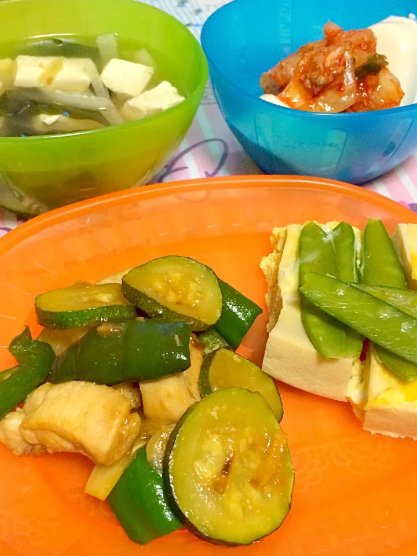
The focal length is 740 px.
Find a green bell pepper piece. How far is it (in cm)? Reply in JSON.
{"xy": [126, 353], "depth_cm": 22.9}
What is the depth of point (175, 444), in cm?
21.5
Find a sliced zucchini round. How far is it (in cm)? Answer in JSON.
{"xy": [230, 468], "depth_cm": 21.7}
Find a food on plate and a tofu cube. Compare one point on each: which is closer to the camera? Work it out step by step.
Food on plate: at (293, 324), depth ≈ 24.6 cm
Tofu cube: at (152, 102), depth ≈ 30.2 cm
Depths: 24.6 < 30.2
Closer: food on plate
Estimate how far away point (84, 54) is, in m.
0.339
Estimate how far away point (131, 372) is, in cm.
22.9
